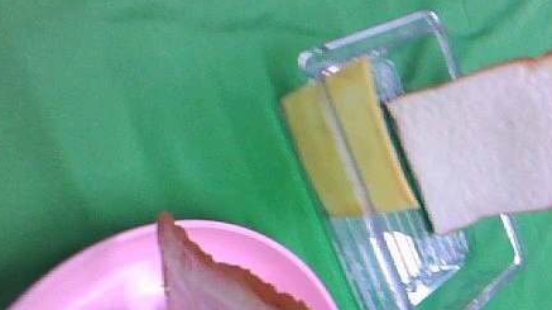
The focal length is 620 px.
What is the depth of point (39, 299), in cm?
25.3
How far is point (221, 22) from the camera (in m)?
0.37
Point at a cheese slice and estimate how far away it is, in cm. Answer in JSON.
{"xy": [344, 146], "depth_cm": 35.5}
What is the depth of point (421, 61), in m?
0.48
